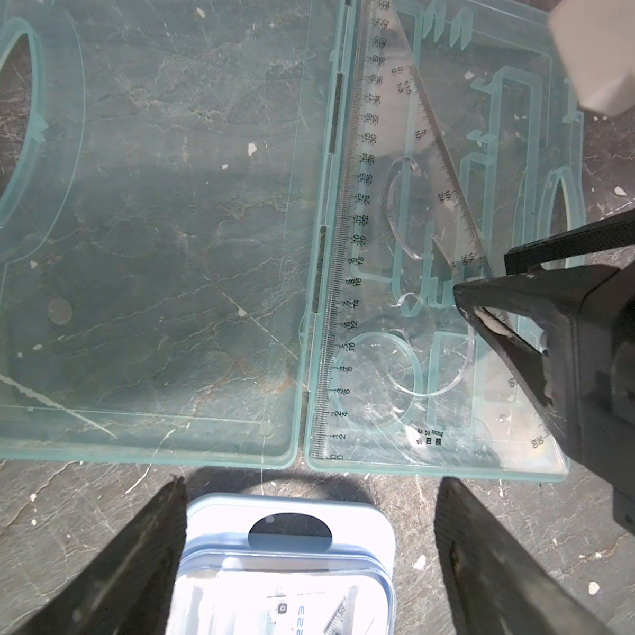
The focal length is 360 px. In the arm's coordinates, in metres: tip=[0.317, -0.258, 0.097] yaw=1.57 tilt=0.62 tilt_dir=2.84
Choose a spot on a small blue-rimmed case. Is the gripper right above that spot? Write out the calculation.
Small blue-rimmed case: at (289, 566)
Where the gripper would land: (276, 435)
Error right in the image: about 0.004 m
Error up in the image: about -0.047 m
Image right, in the arm's axes = (cos(yaw), sin(yaw)) = (cos(1.57), sin(1.57)) = (0.001, 1.000)
Image up, in the arm's axes = (-sin(yaw), cos(yaw)) = (-1.000, 0.001)
Move = error right * image right + error up * image up = 0.004 * (0.001, 1.000) + (-0.047) * (-1.000, 0.001) = (0.047, 0.004) m
Target = tip + move = (0.317, -0.258) + (0.047, 0.004) = (0.364, -0.254) m
Length of the move = sqrt(0.047^2 + 0.004^2) = 0.047 m
Lined up (within 0.02 m)? 0.047 >= 0.02, so no
